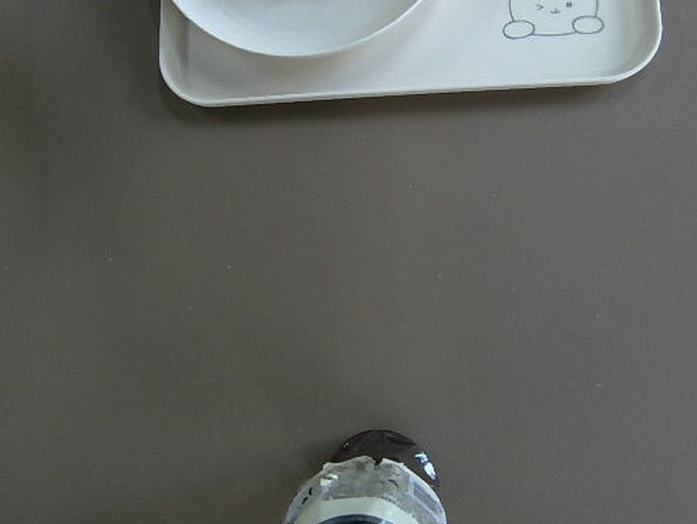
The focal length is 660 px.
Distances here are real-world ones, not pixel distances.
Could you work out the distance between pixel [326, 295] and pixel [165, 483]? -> approx. 146 millimeters
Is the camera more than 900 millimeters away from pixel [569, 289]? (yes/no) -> no
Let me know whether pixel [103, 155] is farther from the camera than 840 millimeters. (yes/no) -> no
